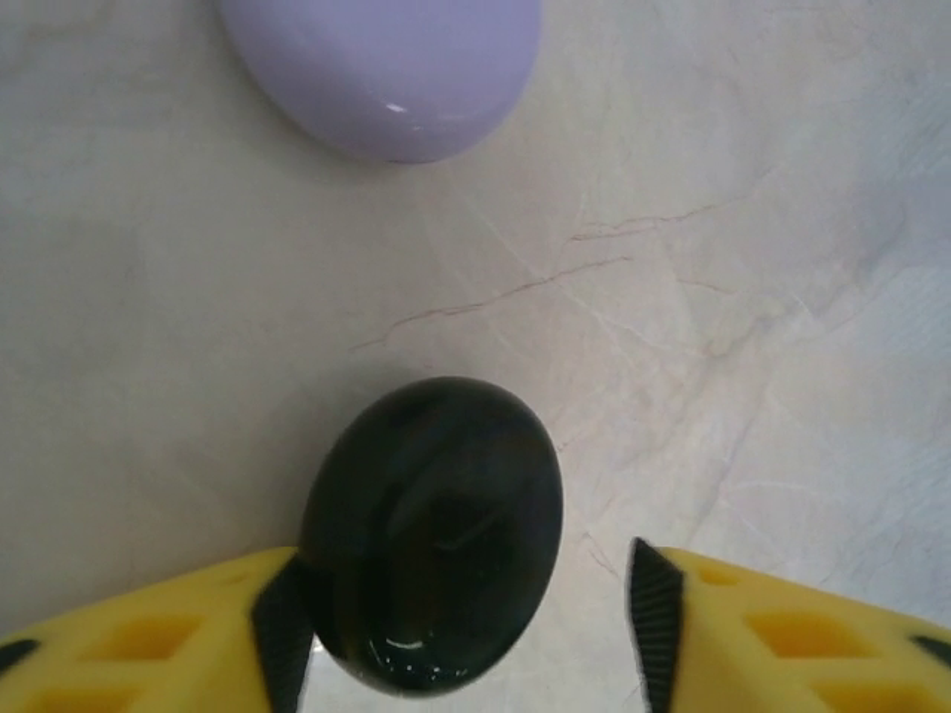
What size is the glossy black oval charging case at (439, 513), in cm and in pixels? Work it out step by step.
Real span ≈ 4.7 cm
Endpoints: (367, 682), (494, 386)
Span in the image = √((494 - 367)² + (682 - 386)²) = 322 px
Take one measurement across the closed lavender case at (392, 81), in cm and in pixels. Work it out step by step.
Real span ≈ 4.1 cm
Endpoints: (254, 81), (526, 81)
Span in the image = 526 - 254 = 272 px
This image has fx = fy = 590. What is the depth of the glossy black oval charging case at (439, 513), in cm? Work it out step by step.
Depth = focal length × real span / span in the image = 590 × 4.7 / 322 = 8.6 cm
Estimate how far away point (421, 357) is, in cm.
10.5
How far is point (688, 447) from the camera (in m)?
0.158
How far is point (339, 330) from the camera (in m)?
0.096
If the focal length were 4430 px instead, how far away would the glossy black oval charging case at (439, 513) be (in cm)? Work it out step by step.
Depth = focal length × real span / span in the image = 4430 × 4.7 / 322 = 64.7 cm
